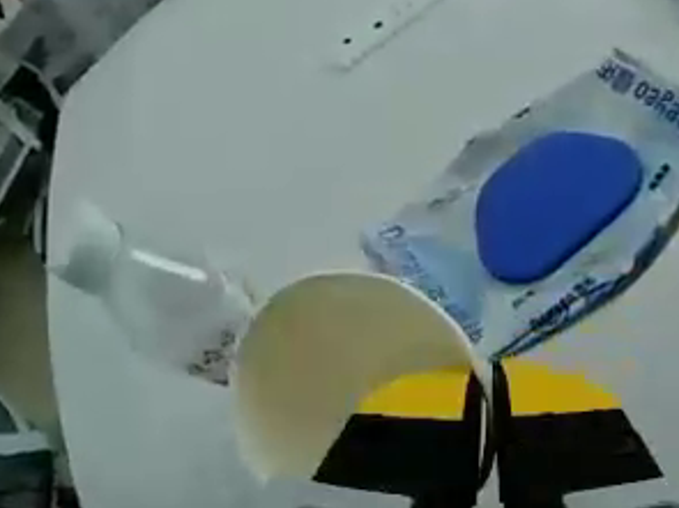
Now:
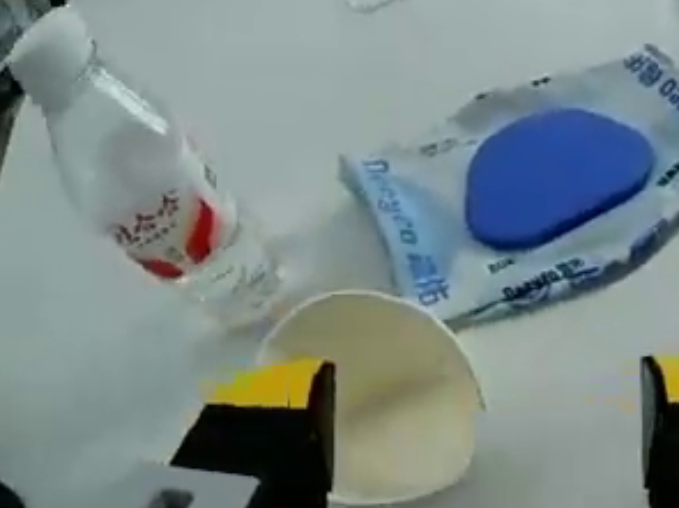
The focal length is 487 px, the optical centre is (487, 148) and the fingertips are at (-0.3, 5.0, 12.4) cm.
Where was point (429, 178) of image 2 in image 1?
[441, 232]
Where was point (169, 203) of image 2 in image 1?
[228, 335]
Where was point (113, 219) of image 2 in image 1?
[185, 360]
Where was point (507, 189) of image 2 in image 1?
[514, 226]
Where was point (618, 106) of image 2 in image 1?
[598, 120]
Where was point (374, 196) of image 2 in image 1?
[395, 263]
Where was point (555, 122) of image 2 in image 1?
[544, 150]
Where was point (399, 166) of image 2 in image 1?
[412, 227]
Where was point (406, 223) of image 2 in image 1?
[431, 279]
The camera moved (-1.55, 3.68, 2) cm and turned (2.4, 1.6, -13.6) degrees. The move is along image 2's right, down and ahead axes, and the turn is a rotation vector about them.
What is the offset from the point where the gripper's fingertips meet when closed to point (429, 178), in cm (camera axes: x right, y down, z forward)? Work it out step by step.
In image 1: (441, 232)
Lens distortion: small
Corrected for the turn = (441, 232) rotated by (-2.4, -1.6, 13.6) degrees = (406, 238)
Parallax in y = 238 - 178 = 60 px
Pixels from centre = 238 - 148 = 90 px
Depth = (focal length × move down - pixels from centre × move ahead) / parallax = (487 × 3.68 - 90 × 2) / 60 = (1792.16 - 180) / 60 = 1612.16 / 60 = 26.9 cm
Right of the camera = (x - centre x) × depth / focal length = (429 - 487) × 26.9 / 487 = -3.2 cm
Down from the camera = (y - centre y) × depth / focal length = (178 - 148) × 26.9 / 487 = 1.7 cm
From the fingertips = (right, down, depth) - fingertips = (-3.2, 1.7, 26.9) - (-0.3, 5.0, 12.4) = (-2.9, -3.3, 14.5) cm
Between the fingers? no
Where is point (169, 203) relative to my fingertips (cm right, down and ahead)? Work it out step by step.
In image 1: (228, 335)
Lens distortion: too large to triangulate
Estimated depth ≈ 15.2 cm
Right of the camera ≈ -11.8 cm
Down from the camera ≈ 2.1 cm
From the fingertips = (right, down, depth) - fingertips = (-11.8, 2.1, 15.2) - (-0.3, 5.0, 12.4) = (-11.5, -2.9, 2.8) cm
Between the fingers? no
